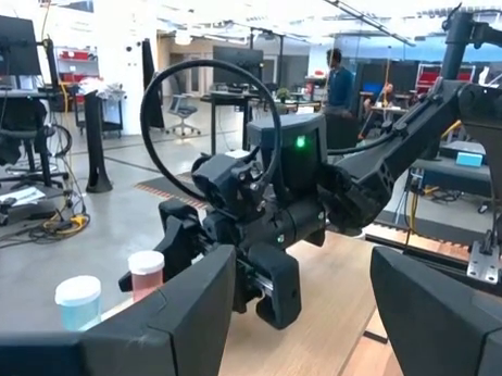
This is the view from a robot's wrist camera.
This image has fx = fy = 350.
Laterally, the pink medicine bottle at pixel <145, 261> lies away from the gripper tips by 111 millimetres to the left.
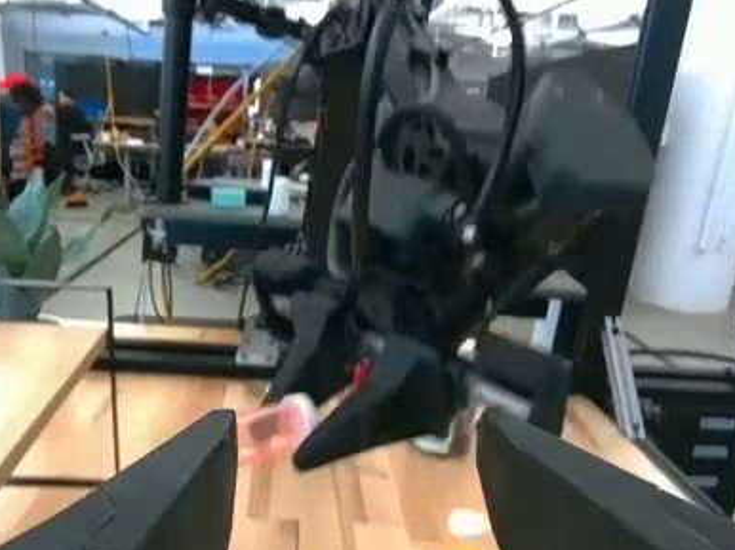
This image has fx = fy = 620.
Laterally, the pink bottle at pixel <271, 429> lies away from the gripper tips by 24 millimetres to the left.
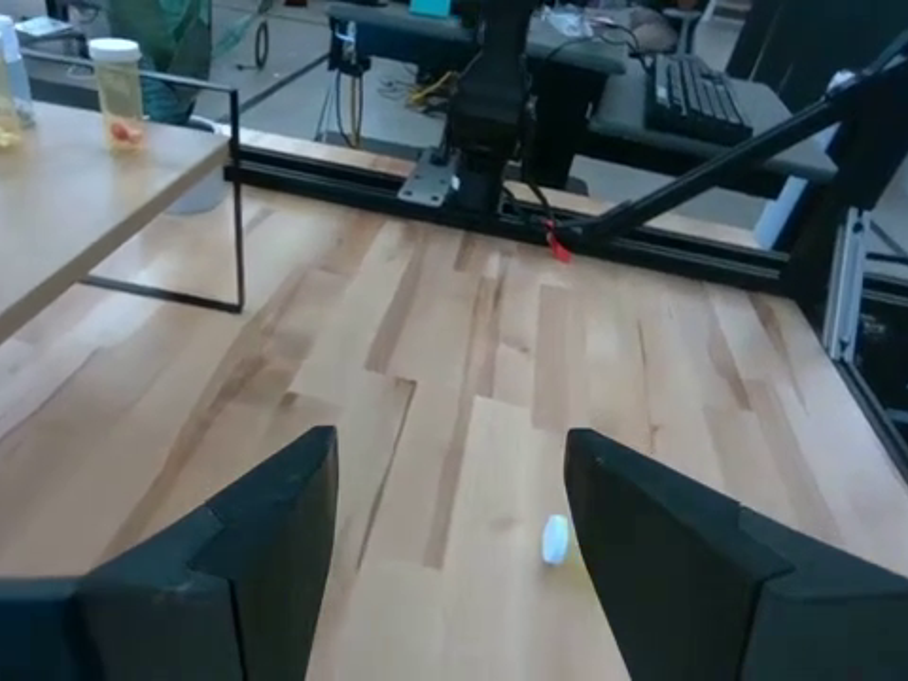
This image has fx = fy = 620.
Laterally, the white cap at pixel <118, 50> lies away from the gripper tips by 170 millimetres to the left.
